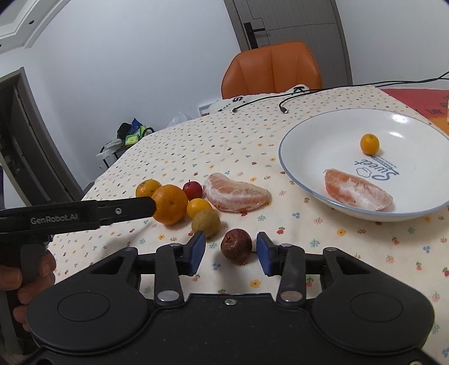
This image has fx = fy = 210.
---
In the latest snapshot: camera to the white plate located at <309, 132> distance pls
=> 9.6 inches, roughly.
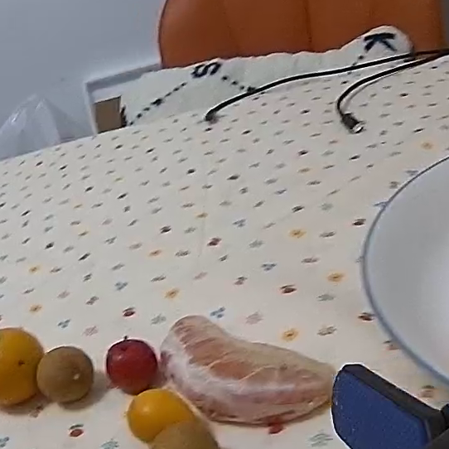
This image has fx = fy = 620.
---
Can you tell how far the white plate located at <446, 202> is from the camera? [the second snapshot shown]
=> It's 10.9 inches away.
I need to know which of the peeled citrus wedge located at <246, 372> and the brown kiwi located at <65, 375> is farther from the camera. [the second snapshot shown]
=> The brown kiwi sits farther back.
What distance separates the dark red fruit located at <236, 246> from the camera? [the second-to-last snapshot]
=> Roughly 6.0 inches.
